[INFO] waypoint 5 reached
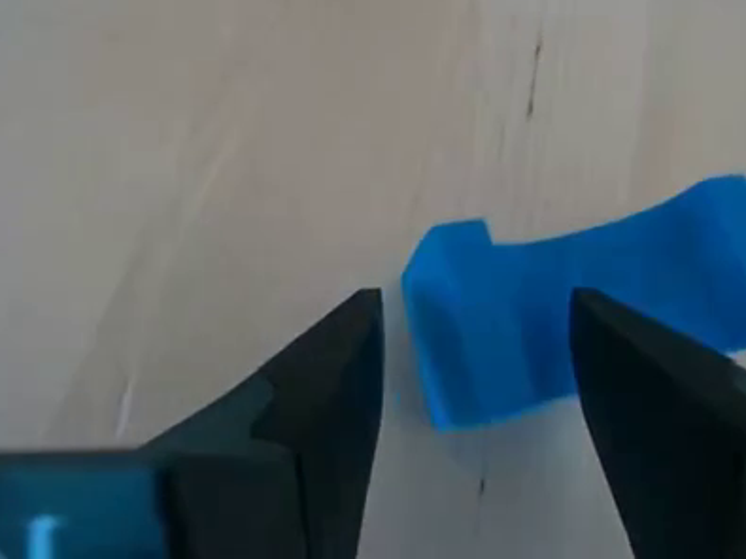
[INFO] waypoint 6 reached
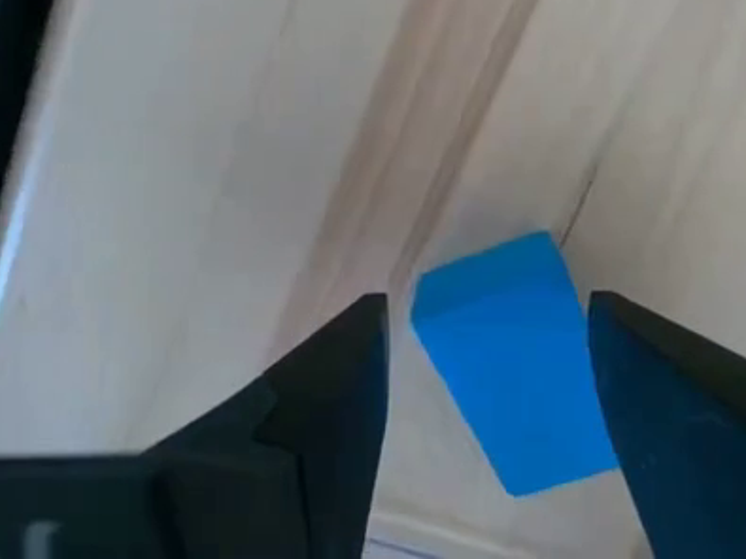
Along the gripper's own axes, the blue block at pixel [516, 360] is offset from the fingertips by 0.6 centimeters to the right, 0.8 centimeters down and 0.0 centimeters back.
